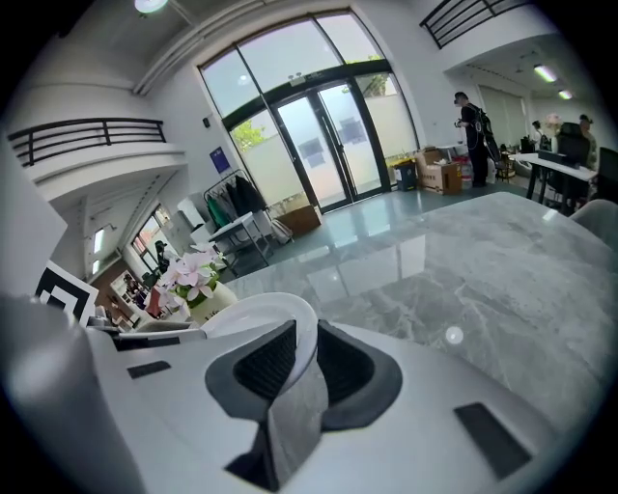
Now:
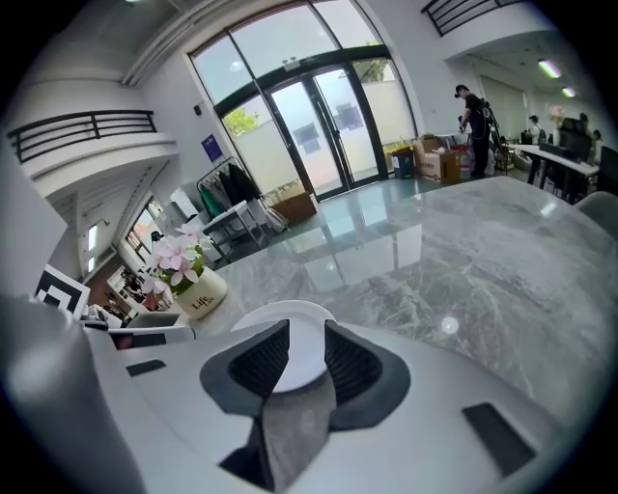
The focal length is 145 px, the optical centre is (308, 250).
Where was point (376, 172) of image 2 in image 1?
[379, 184]
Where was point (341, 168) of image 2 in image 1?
[345, 181]
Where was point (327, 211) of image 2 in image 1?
[331, 223]
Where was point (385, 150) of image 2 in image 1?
[388, 163]
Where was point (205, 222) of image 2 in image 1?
[211, 232]
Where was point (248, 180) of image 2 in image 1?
[254, 192]
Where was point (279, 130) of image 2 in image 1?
[285, 144]
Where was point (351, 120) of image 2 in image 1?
[355, 134]
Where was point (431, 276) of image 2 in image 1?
[425, 296]
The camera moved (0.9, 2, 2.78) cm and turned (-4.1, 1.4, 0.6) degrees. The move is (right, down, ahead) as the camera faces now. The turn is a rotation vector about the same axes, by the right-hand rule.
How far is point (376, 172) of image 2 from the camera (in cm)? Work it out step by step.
In image 1: (379, 184)
Lens distortion: too large to triangulate
Depth by eye ≈ 257.5 cm
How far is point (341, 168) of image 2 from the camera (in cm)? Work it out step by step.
In image 1: (345, 181)
Lens distortion: too large to triangulate
Depth by eye ≈ 253.4 cm
